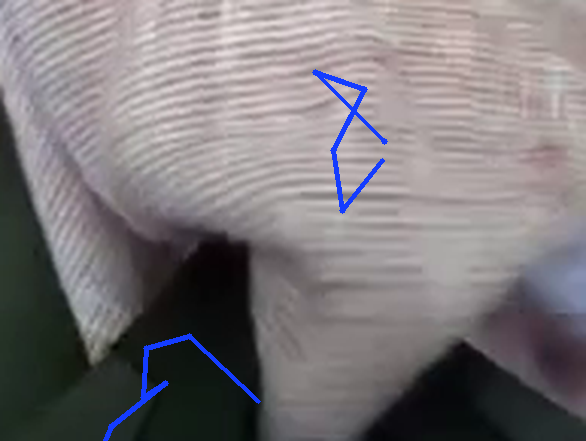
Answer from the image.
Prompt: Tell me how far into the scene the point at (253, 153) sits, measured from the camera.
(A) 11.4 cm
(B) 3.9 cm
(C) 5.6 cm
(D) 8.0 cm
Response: D

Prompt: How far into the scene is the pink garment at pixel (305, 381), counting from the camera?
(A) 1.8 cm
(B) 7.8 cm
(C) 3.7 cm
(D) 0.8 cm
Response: B

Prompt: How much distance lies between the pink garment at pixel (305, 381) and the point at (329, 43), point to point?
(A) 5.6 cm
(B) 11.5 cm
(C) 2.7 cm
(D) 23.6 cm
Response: C

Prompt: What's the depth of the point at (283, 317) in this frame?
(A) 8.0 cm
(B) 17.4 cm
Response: A

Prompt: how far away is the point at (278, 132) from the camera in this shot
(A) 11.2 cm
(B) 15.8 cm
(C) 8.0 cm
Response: C

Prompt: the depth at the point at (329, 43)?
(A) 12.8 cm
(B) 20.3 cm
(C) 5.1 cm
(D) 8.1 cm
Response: D

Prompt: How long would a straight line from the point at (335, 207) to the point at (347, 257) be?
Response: 0.4 cm

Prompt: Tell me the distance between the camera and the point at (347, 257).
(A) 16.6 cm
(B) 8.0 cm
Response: B

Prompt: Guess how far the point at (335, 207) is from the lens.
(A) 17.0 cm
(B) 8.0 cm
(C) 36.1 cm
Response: B

